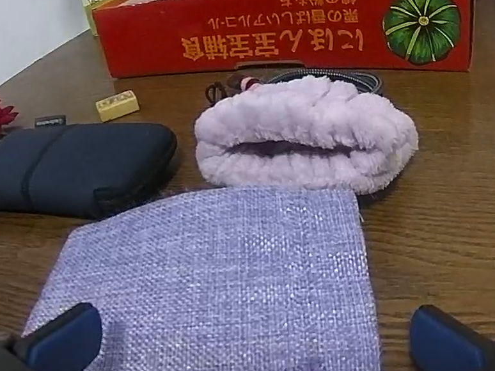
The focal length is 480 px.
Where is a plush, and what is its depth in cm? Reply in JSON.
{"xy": [311, 131], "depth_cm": 19.7}
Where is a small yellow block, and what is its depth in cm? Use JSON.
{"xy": [119, 105], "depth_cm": 34.6}
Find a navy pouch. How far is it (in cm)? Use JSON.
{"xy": [91, 171], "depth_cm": 23.3}
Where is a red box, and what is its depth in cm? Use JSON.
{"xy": [382, 7], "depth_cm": 31.7}
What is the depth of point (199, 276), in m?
0.173
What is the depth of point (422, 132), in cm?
26.8
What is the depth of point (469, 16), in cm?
30.0
